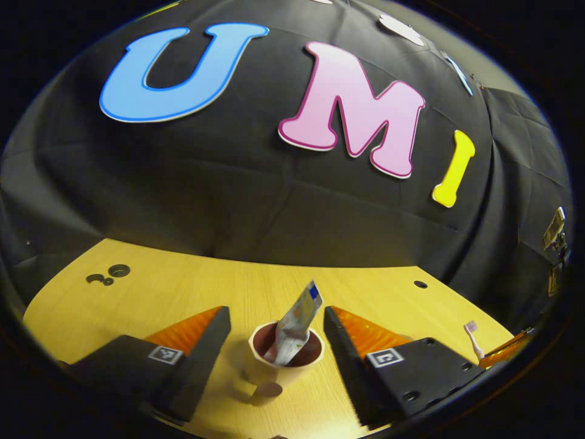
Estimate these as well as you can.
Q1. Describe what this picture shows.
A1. A fisheye view from a gripper shows a cup holding a tube on a wooden table, with big blue, pink and yellow letters on a black backdrop behind it.

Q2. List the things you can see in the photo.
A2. A light wooden table, a cup with a tube in it, a toothbrush, large colourful letters, a black cloth backdrop and two gripper fingers.

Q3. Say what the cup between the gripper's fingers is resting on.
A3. A light wooden table

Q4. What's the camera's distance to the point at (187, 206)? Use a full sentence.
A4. Relative to the camera, the point at (187, 206) sits at a depth of 0.345 metres.

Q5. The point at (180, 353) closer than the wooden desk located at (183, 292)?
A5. yes

